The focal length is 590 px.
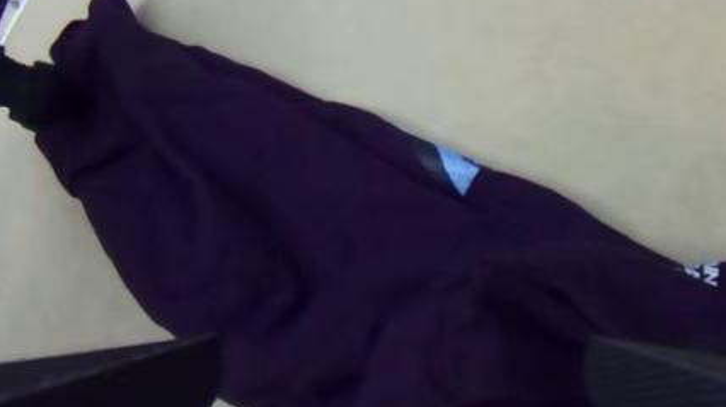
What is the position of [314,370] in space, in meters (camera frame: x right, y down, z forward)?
(-0.024, 0.081, 0.277)

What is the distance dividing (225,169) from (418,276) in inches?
5.34

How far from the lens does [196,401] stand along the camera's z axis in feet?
0.32

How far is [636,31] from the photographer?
283 mm

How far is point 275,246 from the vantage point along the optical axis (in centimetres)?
31.2

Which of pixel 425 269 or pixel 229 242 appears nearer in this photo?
pixel 425 269

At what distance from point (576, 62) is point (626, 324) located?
162 mm

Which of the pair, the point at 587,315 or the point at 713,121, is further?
the point at 713,121

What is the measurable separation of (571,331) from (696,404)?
0.13 metres

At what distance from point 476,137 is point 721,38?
0.15 meters

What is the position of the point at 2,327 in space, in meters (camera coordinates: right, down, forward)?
(-0.312, 0.105, 0.427)

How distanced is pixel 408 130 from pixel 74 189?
0.24 meters

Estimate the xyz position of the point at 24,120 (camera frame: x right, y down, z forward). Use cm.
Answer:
(-24.8, -6.0, 37.3)

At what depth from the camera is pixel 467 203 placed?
277 mm

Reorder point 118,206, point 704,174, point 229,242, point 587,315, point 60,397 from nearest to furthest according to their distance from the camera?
1. point 60,397
2. point 587,315
3. point 704,174
4. point 229,242
5. point 118,206

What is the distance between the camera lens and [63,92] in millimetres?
387

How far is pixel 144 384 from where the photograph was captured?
3.13 inches

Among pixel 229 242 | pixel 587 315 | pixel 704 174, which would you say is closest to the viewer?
pixel 587 315

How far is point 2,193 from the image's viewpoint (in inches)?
18.95

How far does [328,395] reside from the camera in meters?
0.28

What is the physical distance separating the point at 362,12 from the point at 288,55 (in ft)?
0.18

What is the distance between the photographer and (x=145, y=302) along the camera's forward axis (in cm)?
34.0

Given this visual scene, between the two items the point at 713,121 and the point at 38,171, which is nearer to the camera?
the point at 713,121
